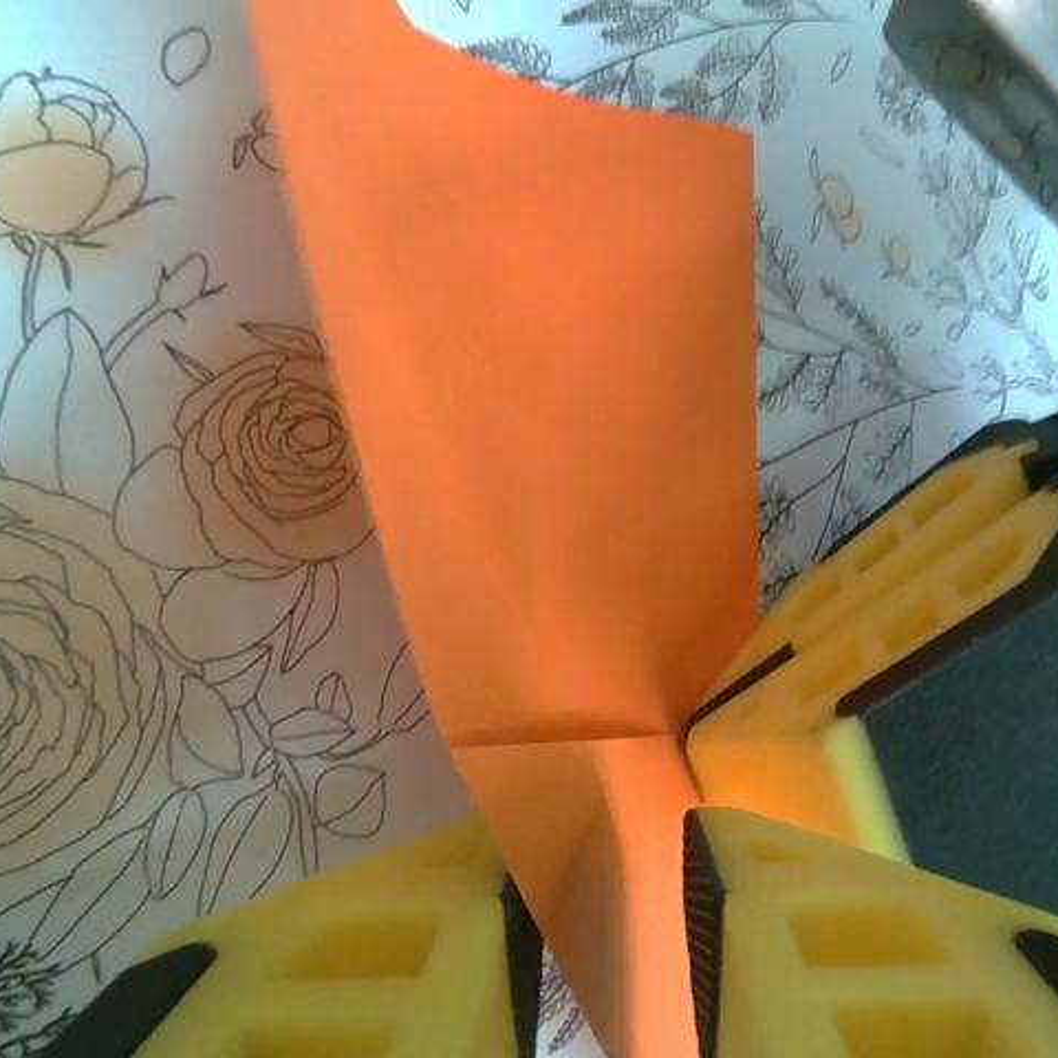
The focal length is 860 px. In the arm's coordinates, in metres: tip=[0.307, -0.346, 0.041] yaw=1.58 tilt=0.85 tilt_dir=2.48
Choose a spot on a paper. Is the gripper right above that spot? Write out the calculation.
Paper: pixel (926, 309)
Going straight down, the gripper lands at: (569, 833)
Error right in the image ≈ 0.100 m
Error up in the image ≈ 0.094 m
Image right, in the arm's axes = (cos(yaw), sin(yaw)) = (cos(1.58), sin(1.58)) = (-0.009, 1.000)
Image up, in the arm's axes = (-sin(yaw), cos(yaw)) = (-1.000, -0.009)
Move = error right * image right + error up * image up = 0.100 * (-0.009, 1.000) + 0.094 * (-1.000, -0.009) = (-0.095, 0.099) m
Goal = tip + move = (0.307, -0.346) + (-0.095, 0.099) = (0.212, -0.247) m
Distance to move = sqrt((-0.095)^2 + 0.099^2) = 0.137 m
Lined up (within 0.02 m)? 0.137 >= 0.02, so no
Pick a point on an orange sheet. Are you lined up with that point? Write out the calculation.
Orange sheet: pixel (530, 254)
Going straight down, the gripper lands at: (569, 833)
Error right in the image ≈ 0.000 m
Error up in the image ≈ 0.077 m
Image right, in the arm's axes = (cos(yaw), sin(yaw)) = (cos(1.58), sin(1.58)) = (-0.009, 1.000)
Image up, in the arm's axes = (-sin(yaw), cos(yaw)) = (-1.000, -0.009)
Move = error right * image right + error up * image up = 0.000 * (-0.009, 1.000) + 0.077 * (-1.000, -0.009) = (-0.077, -0.001) m
Goal = tip + move = (0.307, -0.346) + (-0.077, -0.001) = (0.230, -0.347) m
Distance to move = sqrt((-0.077)^2 + (-0.001)^2) = 0.077 m
Lined up (within 0.02 m)? 0.077 >= 0.02, so no
